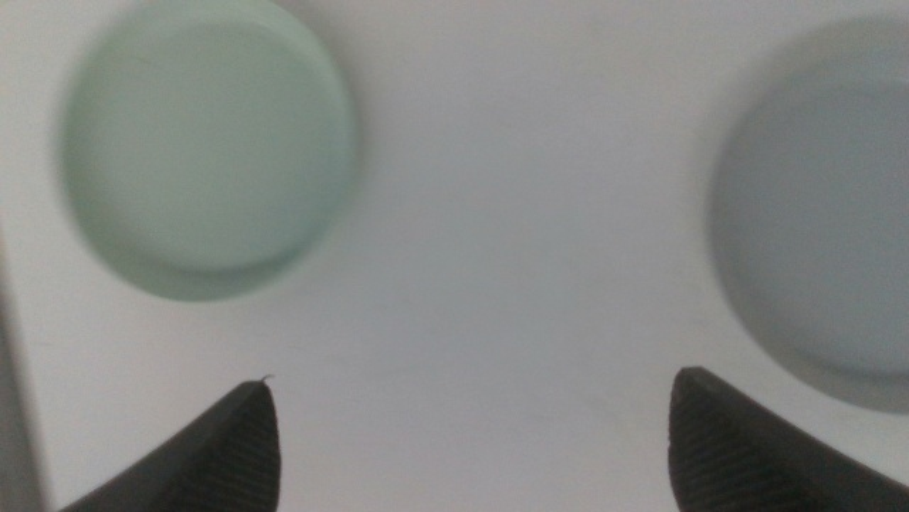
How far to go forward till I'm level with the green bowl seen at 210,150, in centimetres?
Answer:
Close to 29.3 centimetres.
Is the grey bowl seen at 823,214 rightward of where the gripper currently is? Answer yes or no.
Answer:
yes
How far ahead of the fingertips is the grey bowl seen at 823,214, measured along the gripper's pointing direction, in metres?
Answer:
Around 0.234 metres to go.
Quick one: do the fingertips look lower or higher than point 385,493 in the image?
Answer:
The fingertips are higher in the image.
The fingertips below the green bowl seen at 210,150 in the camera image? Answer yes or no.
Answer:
Yes.
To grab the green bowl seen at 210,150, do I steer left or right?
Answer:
Hmm, left.
